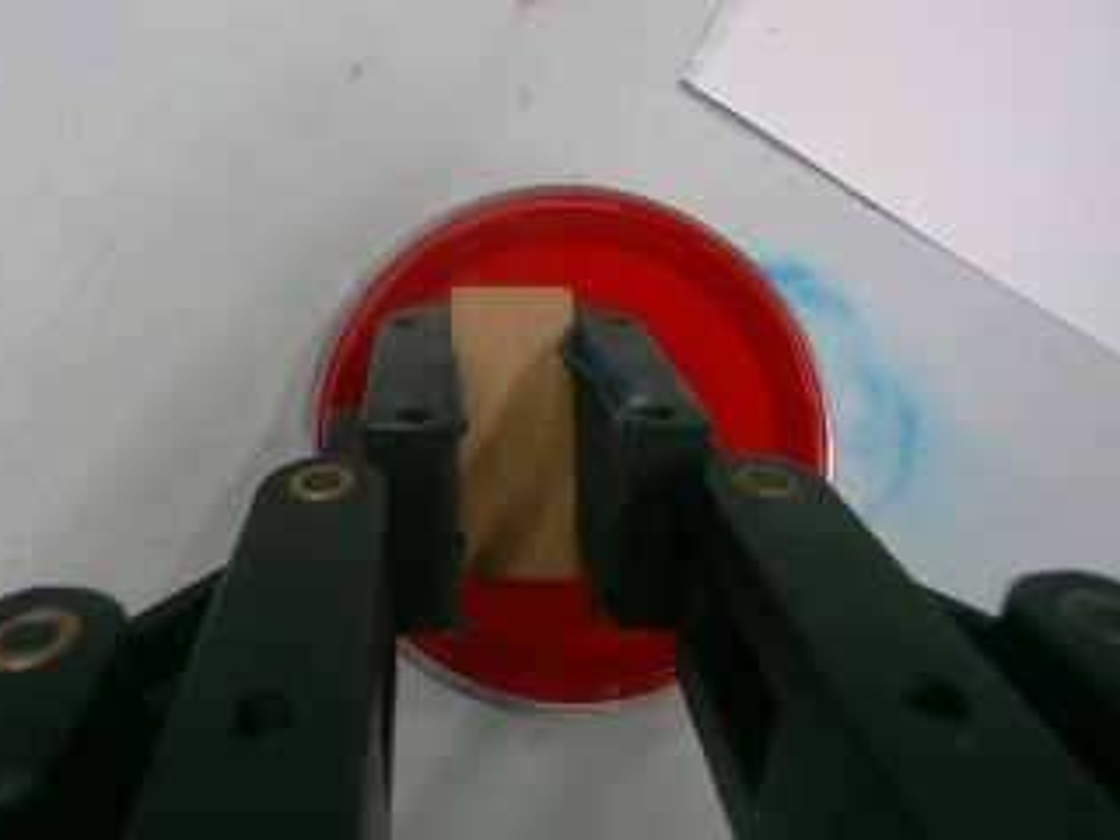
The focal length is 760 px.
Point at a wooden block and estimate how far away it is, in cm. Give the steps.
Location: (509, 323)
Opposite edges: (512, 287), (516, 578)
Apparent size = sqrt((516 - 512)^2 + (578 - 287)^2) = 291 px
True size ≈ 3.9 cm
Depth = focal length * true size / apparent size = 760 * 3.9 / 291 = 10.2 cm
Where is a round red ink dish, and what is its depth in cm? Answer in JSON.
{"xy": [603, 243], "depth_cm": 11.8}
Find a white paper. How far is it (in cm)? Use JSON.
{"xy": [1002, 113], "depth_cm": 13.5}
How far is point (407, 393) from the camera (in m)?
0.085
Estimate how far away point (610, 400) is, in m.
0.085
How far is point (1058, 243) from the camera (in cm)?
13.2
